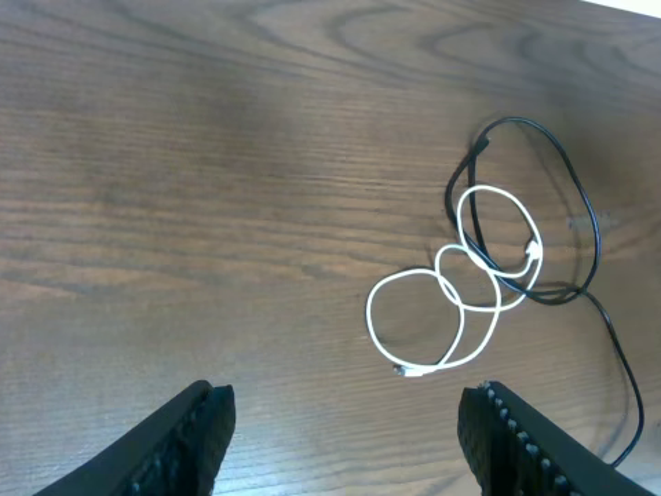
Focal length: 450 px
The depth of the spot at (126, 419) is 31.6 cm.
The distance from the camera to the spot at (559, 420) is 42.9 cm.
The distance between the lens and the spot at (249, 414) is 34.2 cm.
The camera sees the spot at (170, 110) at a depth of 37.2 cm.
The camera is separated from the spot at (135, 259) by 34.0 cm.
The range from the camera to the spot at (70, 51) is 35.7 cm.
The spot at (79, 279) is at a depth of 32.5 cm.
